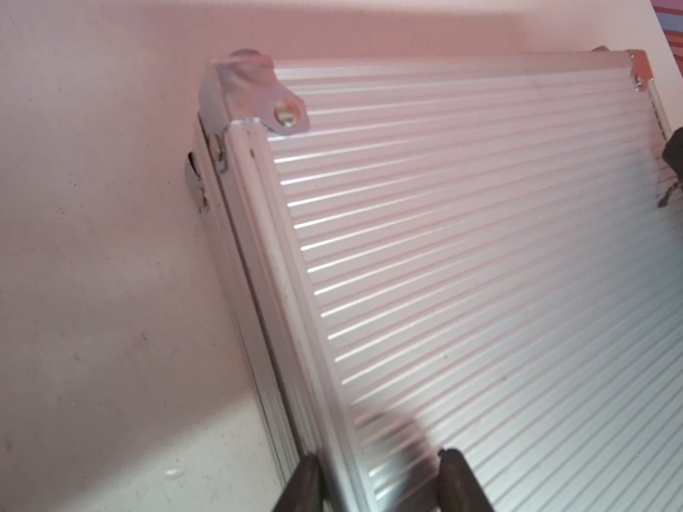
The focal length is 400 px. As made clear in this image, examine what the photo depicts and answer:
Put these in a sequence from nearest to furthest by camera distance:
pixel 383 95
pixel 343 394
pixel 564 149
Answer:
1. pixel 343 394
2. pixel 383 95
3. pixel 564 149

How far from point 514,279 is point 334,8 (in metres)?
0.147

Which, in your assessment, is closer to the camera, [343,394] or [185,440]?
[343,394]

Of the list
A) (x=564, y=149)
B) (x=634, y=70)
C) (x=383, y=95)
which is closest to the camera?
(x=383, y=95)

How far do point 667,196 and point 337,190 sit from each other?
17.0cm

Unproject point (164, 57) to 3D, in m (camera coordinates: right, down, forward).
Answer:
(-0.064, -0.068, 0.151)

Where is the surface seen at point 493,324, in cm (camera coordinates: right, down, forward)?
(4.4, 1.8, 11.2)

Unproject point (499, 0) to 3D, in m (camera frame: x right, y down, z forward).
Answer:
(0.101, -0.153, 0.246)

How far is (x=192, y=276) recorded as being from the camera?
141 millimetres

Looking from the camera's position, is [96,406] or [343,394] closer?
[343,394]

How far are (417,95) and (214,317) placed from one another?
0.095 m

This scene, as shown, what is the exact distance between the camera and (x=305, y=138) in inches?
3.98

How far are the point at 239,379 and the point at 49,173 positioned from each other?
84mm

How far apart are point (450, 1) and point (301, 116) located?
178mm

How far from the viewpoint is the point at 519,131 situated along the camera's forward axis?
13.5 centimetres

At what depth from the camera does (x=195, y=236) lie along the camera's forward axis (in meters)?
0.144

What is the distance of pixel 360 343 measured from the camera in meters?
0.095

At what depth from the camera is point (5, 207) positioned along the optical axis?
12.4 centimetres

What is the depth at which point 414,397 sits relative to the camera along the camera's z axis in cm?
9.7

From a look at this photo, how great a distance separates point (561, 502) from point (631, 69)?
0.187 meters

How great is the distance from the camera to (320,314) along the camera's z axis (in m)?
0.093

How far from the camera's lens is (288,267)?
0.092m

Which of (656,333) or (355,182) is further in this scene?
(656,333)
